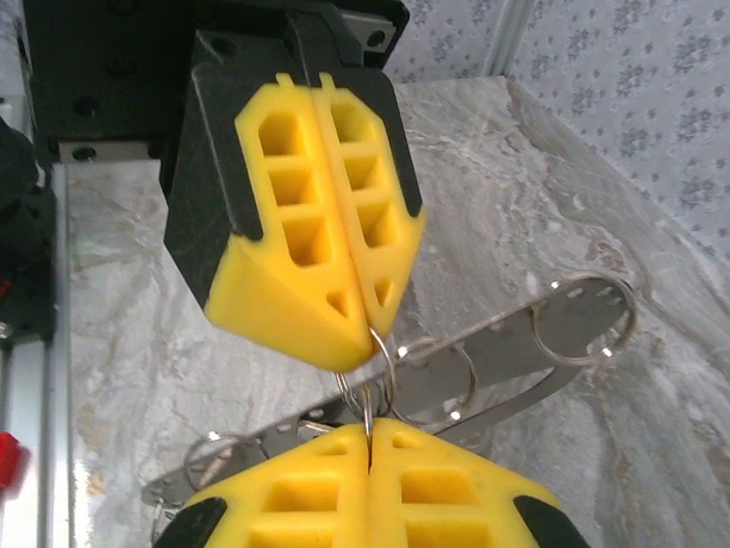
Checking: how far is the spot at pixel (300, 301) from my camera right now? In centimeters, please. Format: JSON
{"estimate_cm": 9.5}
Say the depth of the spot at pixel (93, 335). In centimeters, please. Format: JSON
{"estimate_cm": 40.3}
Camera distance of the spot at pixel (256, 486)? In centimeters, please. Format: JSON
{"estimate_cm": 6.7}
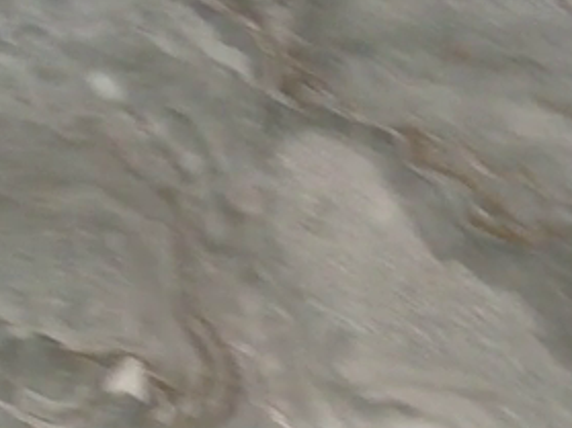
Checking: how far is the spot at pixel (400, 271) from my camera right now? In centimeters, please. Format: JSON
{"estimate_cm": 29.6}
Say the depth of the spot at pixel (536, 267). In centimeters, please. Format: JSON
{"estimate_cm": 27.0}
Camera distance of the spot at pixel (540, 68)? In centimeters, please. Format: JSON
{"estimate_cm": 31.1}
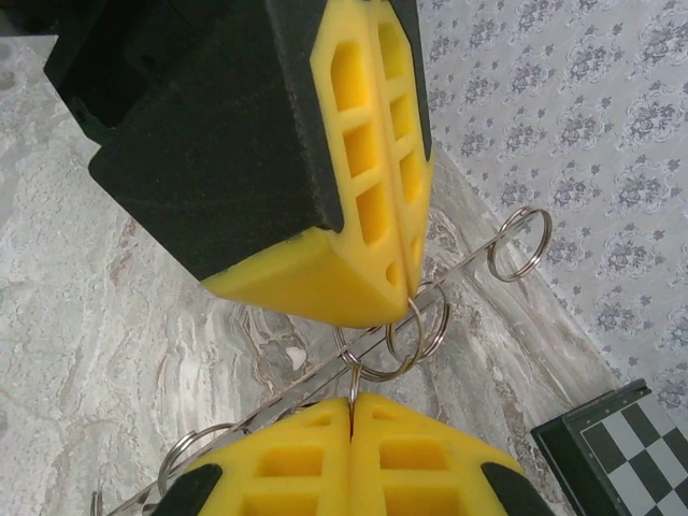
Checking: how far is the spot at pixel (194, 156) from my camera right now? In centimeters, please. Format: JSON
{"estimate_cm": 6.8}
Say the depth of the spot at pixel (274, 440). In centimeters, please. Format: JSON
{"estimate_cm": 7.2}
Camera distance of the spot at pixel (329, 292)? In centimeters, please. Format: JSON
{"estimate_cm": 7.9}
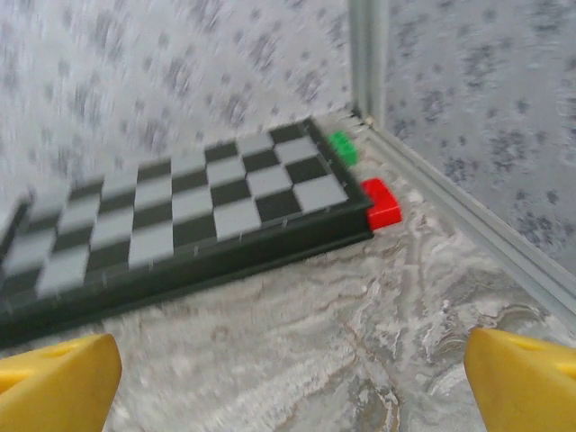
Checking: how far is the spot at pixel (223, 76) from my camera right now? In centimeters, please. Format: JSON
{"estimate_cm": 46.6}
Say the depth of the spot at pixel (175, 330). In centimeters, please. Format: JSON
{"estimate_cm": 29.2}
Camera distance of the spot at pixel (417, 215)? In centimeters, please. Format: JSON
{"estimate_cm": 34.4}
